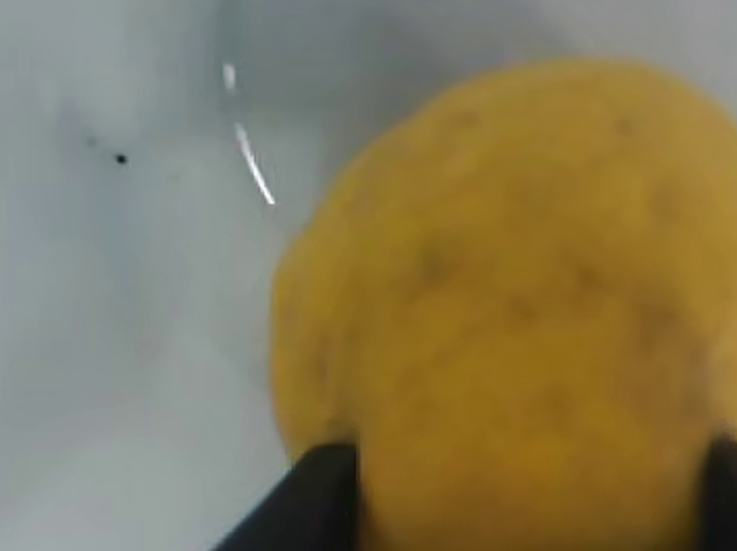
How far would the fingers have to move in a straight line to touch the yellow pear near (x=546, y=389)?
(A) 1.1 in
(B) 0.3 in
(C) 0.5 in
(A)
